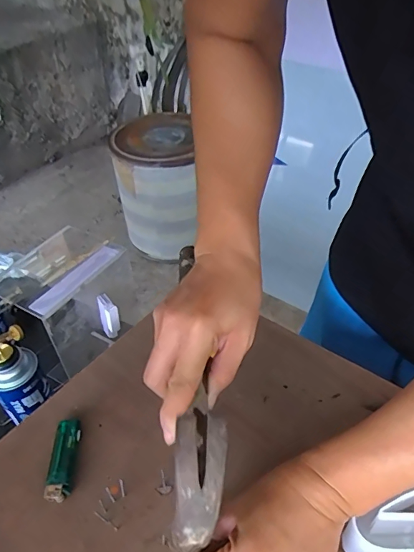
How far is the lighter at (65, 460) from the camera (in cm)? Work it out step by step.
Edge pixels: (72, 417), (56, 502)
True size: about 8.5 cm
Size in pixels = sqrt((72 - 56)^2 + (502 - 417)^2) = 86 px
Focal length: about 430 px
Depth = focal length * true size / size in pixels = 430 * 8.5 / 86 = 42.5 cm
